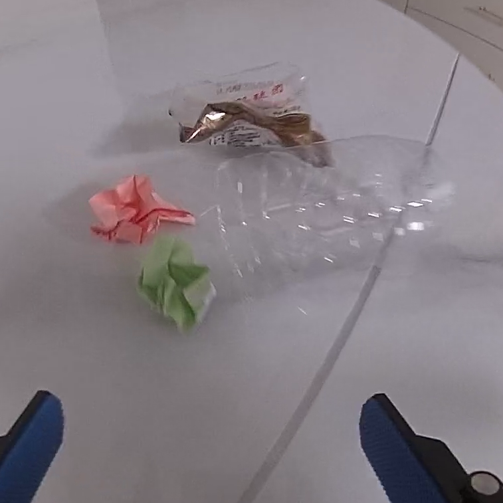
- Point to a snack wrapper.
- 251,117
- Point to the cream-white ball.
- There isn't a cream-white ball in this view.
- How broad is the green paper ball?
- I'd estimate 4.1 centimetres.
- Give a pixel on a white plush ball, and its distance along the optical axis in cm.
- I can't spot any white plush ball.
